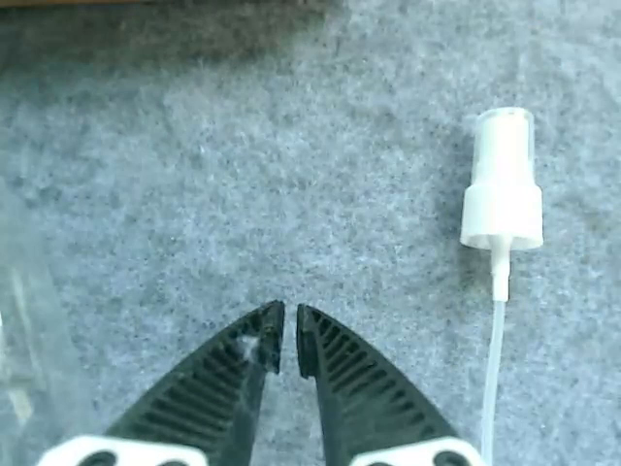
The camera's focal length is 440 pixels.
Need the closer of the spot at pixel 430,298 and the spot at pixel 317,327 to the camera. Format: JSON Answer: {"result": "spot at pixel 317,327"}
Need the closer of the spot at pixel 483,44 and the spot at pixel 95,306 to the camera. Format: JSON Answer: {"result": "spot at pixel 95,306"}
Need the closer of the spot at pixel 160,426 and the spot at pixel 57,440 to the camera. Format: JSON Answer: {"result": "spot at pixel 160,426"}
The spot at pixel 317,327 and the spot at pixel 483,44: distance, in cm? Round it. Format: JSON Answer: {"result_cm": 11}
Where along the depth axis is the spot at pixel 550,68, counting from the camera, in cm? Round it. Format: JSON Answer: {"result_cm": 15}
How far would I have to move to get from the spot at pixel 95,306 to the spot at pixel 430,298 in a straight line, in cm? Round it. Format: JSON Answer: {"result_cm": 10}
